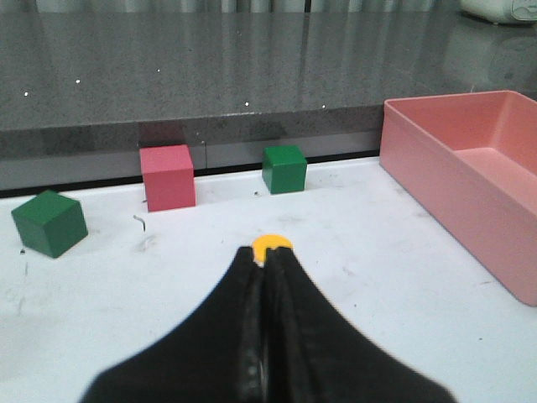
Whats the length of the large pink cube @ (166,165)
A: 81 mm
B: 52 mm
A
the large pink cube @ (166,165), width
A: 57 mm
B: 251 mm
C: 120 mm
A
